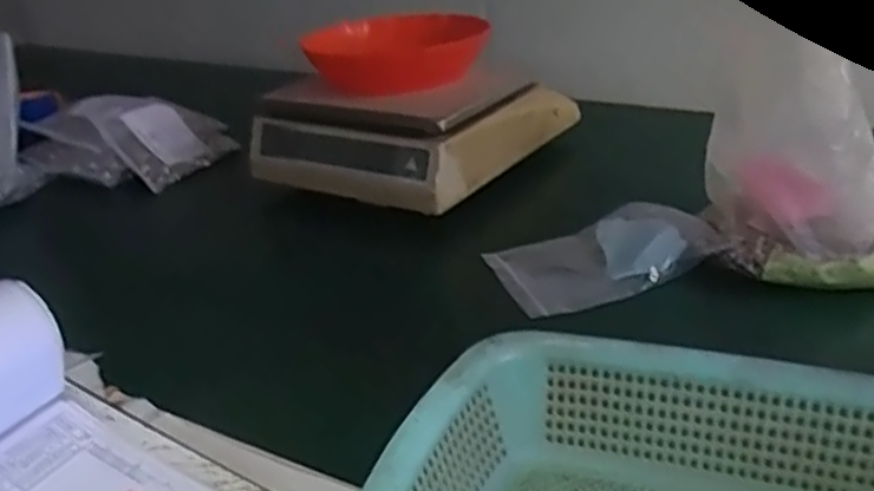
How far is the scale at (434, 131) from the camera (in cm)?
92.6
